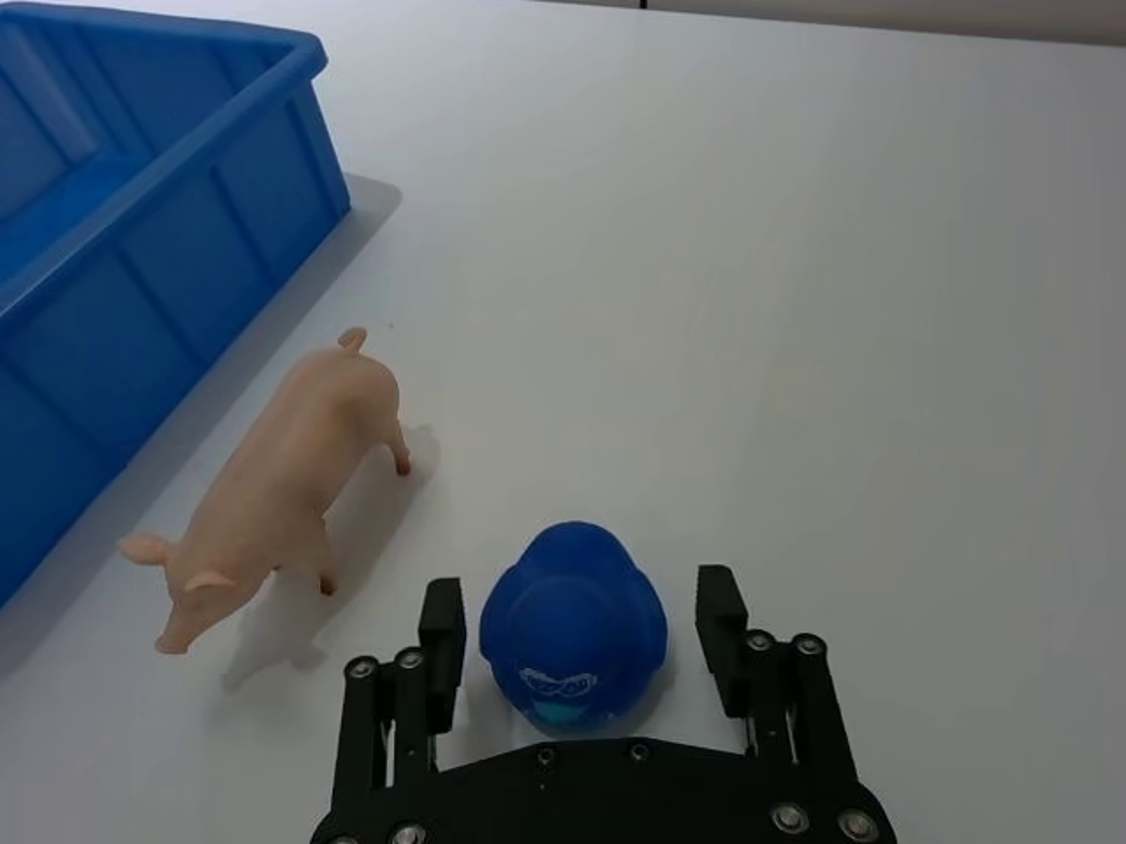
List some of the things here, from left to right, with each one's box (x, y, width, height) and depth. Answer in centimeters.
blue plastic bin: [0, 4, 348, 599], 21.5 cm
pink toy pig: [118, 329, 292, 325], 17.3 cm
blue rubber toy: [480, 522, 187, 208], 14.2 cm

